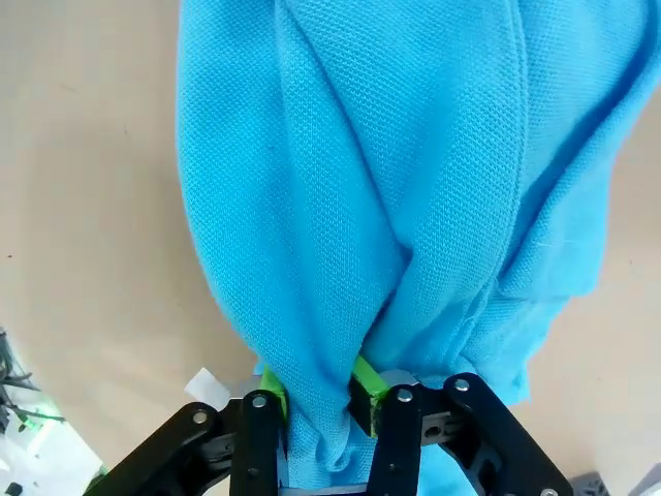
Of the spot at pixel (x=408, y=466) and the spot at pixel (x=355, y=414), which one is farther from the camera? spot at pixel (x=355, y=414)
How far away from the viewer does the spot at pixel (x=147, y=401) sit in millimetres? 201
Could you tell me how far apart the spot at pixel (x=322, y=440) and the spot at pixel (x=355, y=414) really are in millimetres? 17
